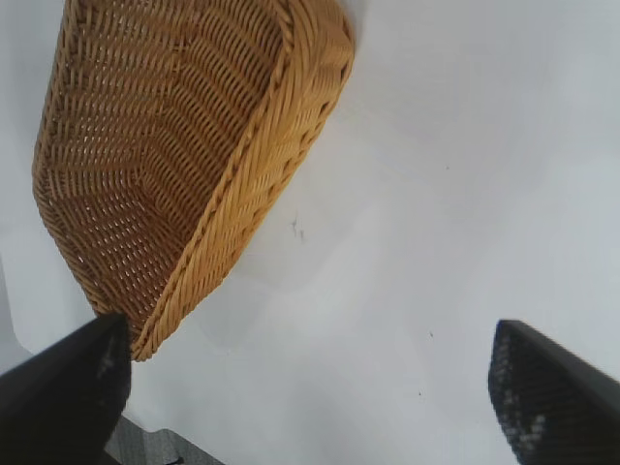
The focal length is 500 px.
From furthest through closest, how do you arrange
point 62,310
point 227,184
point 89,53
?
point 62,310 > point 89,53 > point 227,184

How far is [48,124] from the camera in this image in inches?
13.31

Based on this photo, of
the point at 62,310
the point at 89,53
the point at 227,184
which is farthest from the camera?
the point at 62,310

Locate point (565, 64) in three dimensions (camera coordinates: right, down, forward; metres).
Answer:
(0.114, -0.071, 0.226)

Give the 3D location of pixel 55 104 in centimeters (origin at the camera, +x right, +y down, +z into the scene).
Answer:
(-17.1, -7.8, 33.3)

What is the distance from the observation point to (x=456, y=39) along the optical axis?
9.99 inches

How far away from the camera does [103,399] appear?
0.348ft

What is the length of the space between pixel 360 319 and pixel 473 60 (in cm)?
16.5

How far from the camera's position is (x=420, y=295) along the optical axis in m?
0.29

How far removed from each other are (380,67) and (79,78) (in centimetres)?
19.8

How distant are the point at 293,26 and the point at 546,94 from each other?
12.1cm

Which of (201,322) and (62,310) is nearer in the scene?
(201,322)

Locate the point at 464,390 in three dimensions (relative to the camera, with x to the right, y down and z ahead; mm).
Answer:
(86, 96, 283)

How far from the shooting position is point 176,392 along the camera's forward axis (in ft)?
1.53

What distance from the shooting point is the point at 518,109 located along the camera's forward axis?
24.1 centimetres

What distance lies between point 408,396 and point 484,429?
46mm

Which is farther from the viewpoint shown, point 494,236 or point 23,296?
point 23,296

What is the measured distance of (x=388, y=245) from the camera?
0.29 metres

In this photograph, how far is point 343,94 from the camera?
295 millimetres

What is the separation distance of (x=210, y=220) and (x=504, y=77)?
0.16m

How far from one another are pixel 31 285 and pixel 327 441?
485 millimetres

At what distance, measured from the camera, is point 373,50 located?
0.924 ft

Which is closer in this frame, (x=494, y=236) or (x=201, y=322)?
(x=494, y=236)
